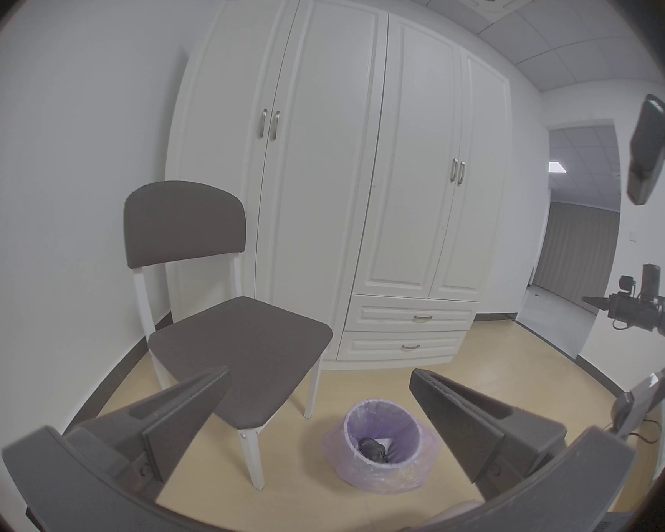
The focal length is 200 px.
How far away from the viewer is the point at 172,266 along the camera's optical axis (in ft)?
2.177

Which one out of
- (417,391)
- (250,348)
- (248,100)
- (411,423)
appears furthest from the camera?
(248,100)

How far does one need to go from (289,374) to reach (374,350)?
69.9cm

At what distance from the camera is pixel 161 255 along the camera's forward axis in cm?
37.0

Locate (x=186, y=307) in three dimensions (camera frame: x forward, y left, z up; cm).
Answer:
(72.1, 63.1, -17.7)

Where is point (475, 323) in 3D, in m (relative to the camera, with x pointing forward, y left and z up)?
(1.724, -1.450, -0.560)

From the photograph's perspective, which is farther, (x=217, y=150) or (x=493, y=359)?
(x=493, y=359)

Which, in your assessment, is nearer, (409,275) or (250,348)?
(250,348)

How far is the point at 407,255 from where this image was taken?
0.839m

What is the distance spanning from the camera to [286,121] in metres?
0.607

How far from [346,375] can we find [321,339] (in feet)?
1.907

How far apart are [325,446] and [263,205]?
2.676ft

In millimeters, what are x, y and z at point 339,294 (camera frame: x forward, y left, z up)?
(832, -32, -120)

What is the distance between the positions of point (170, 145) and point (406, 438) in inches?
50.03

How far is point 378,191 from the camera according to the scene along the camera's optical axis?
74.0 cm

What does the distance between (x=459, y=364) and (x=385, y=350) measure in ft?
2.044

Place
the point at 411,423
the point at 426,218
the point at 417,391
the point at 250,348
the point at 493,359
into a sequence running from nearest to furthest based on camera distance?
the point at 417,391, the point at 250,348, the point at 411,423, the point at 426,218, the point at 493,359

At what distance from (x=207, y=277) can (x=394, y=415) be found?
84.0 centimetres

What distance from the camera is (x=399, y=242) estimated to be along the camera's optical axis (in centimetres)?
81.4

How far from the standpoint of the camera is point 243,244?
2.132ft

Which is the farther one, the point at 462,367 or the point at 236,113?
the point at 462,367

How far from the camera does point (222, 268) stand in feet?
2.320

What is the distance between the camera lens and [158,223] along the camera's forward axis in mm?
351
